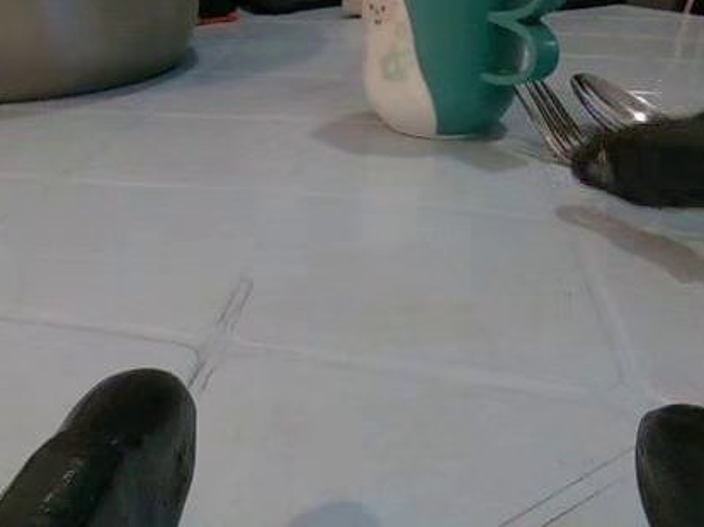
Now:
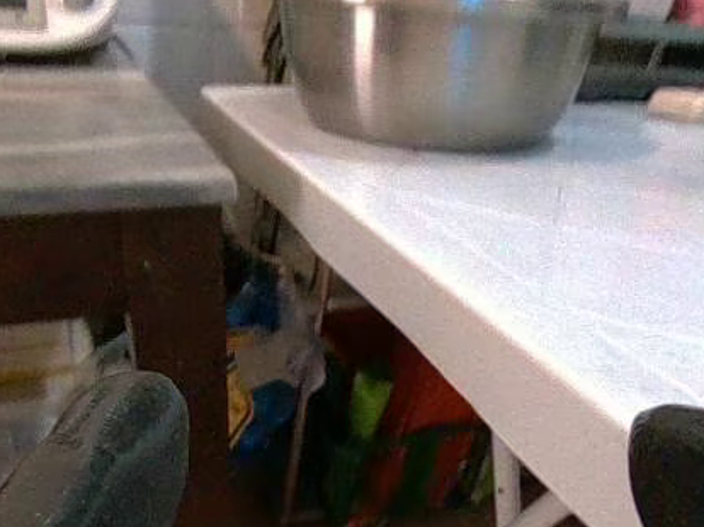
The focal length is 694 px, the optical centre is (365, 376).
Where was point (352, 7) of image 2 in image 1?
out of view
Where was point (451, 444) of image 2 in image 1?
hidden
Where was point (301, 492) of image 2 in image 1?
hidden
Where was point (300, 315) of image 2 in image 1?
hidden
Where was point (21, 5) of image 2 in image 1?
out of view
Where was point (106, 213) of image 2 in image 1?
out of view
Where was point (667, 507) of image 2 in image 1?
on the gripper
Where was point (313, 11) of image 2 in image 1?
out of view
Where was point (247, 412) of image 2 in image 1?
out of view
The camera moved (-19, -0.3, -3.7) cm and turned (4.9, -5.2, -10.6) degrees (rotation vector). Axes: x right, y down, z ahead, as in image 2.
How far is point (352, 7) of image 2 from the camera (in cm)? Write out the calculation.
In image 1: out of view, so can't triangulate
Depth by eye ≈ 43.8 cm
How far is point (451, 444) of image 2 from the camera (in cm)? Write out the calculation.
In image 1: hidden, so can't triangulate
Depth by eye ≈ 104.1 cm
